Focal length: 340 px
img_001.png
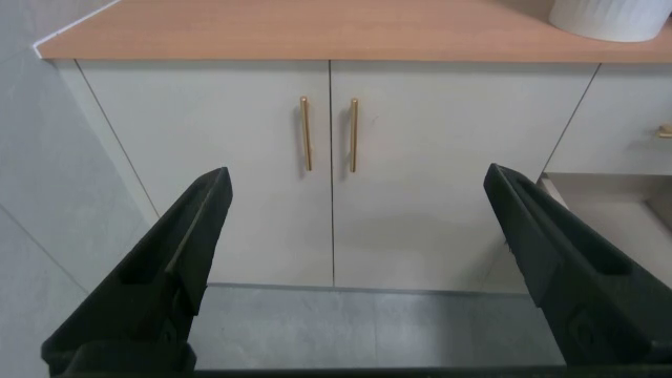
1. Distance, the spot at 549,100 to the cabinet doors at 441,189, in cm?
25
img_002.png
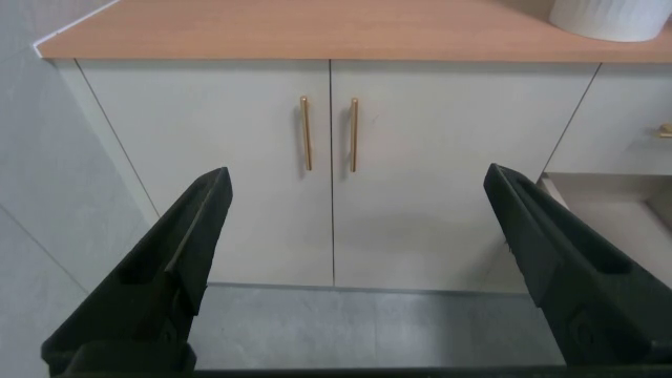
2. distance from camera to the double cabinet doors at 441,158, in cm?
67
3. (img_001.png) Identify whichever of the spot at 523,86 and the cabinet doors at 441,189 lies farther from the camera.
cabinet doors at 441,189
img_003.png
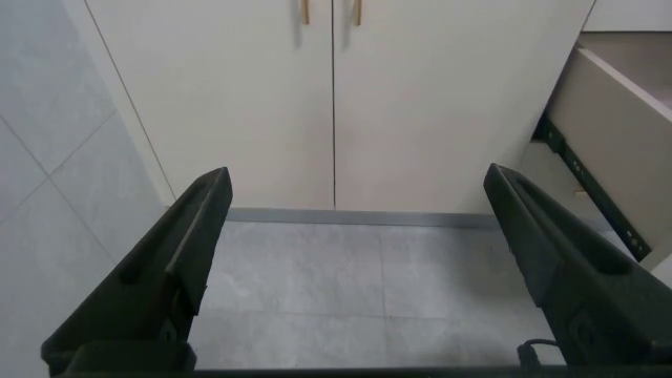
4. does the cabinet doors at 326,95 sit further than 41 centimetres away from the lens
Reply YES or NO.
YES
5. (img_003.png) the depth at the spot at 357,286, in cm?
88
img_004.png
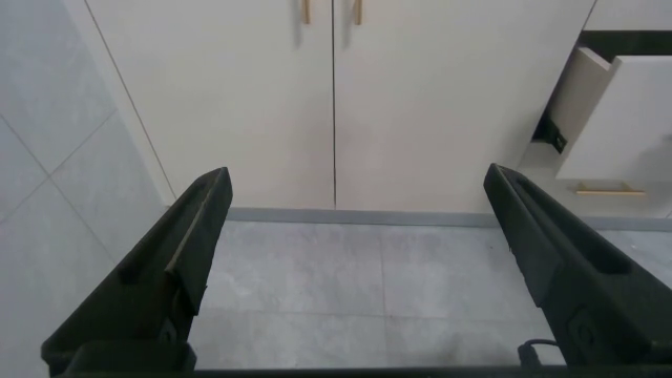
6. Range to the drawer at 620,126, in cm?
58
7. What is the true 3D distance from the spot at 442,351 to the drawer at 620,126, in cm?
56
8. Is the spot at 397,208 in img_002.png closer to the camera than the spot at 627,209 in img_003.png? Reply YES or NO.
NO
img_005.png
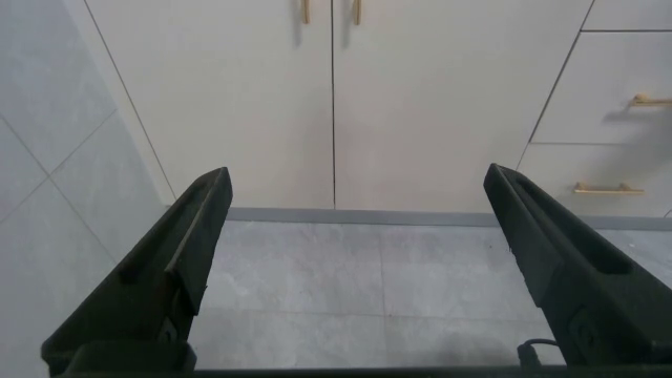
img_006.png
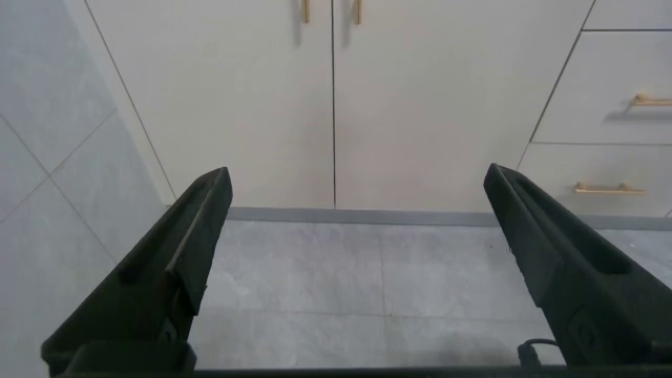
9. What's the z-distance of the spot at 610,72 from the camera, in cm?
63
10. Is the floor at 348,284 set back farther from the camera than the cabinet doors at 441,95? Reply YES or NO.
YES
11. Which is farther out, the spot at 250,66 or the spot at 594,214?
spot at 594,214
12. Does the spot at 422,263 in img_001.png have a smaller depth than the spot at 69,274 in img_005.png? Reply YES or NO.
NO
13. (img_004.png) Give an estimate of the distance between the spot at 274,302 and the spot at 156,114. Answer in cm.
51
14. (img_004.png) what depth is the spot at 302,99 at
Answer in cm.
69
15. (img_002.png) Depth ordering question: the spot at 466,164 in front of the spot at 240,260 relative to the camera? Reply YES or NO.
YES
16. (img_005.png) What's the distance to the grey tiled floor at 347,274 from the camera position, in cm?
91
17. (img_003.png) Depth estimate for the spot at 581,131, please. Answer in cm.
60
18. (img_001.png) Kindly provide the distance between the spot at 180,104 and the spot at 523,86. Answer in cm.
58
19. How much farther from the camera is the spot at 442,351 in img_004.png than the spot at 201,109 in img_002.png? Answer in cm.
14
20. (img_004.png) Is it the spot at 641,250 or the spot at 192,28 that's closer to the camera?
spot at 192,28
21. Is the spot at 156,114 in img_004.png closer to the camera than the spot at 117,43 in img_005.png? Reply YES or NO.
NO
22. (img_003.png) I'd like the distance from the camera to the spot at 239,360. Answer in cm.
74
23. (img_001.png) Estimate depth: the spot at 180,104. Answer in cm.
60
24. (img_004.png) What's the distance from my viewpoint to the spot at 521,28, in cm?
58
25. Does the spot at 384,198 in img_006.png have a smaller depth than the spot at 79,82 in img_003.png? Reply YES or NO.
NO
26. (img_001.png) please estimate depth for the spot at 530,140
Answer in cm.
63
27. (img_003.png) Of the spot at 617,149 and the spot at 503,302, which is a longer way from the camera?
spot at 503,302
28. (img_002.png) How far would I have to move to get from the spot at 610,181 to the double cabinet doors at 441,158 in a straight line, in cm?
53
